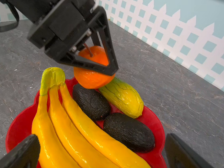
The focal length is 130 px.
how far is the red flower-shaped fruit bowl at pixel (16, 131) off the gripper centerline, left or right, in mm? 134 mm to the left.
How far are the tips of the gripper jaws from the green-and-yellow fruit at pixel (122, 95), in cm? About 16.7 cm.
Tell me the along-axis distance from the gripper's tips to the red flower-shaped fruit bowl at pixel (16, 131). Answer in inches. About 3.3 in.
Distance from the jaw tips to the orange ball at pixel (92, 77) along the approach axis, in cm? About 10.2 cm.
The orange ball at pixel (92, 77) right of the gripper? Nope.
